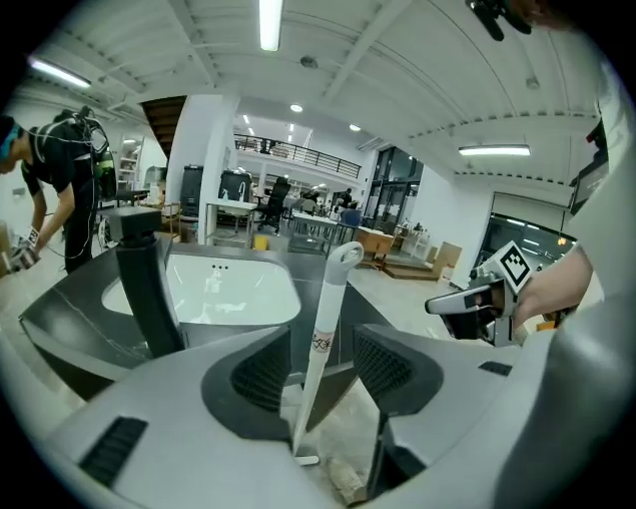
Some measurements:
pixel 299,294 depth estimate:
14.0 inches
pixel 371,306–pixel 262,270 distance:
13.5 inches
pixel 299,294 to pixel 329,245 straight line:
90.0 inches
distance from camera to pixel 262,270:
18.7 inches
dist pixel 237,259 to pixel 271,197:
110.1 inches
pixel 371,306 z distance from camera:
14.6 inches
